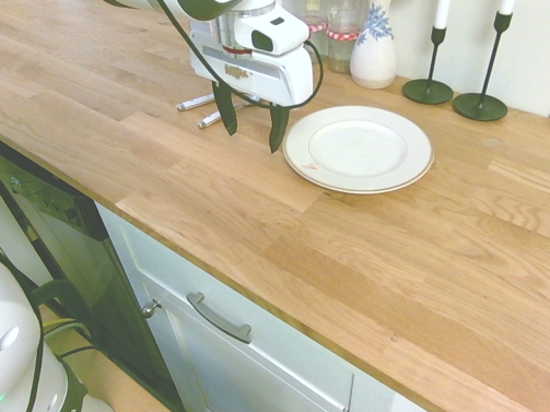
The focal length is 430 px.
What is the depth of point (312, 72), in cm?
56.0
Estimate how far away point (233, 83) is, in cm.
60.7
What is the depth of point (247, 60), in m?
0.57
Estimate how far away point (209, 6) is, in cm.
43.0
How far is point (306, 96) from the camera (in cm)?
56.4
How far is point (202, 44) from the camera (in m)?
0.61
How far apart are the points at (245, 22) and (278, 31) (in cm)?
4.0
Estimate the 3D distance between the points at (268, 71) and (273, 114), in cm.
6.6
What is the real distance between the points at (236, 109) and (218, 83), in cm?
5.4
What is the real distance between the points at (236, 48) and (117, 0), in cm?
14.5
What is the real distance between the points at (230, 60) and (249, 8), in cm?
9.9
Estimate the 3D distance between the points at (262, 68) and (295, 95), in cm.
6.0
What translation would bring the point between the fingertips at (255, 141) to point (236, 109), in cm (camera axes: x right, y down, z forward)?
-2.9, -5.0, -0.2
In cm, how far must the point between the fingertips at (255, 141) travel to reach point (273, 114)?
8.9
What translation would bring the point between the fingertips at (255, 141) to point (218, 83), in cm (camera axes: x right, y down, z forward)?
-5.0, -8.4, -3.8
